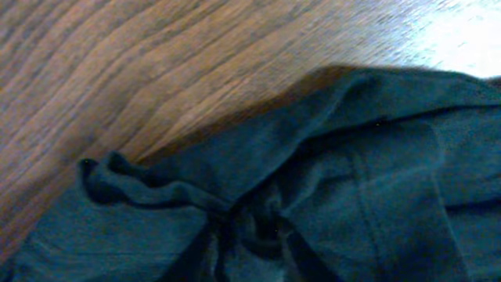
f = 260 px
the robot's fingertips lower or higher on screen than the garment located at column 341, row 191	lower
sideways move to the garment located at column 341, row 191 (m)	0.031 to the right
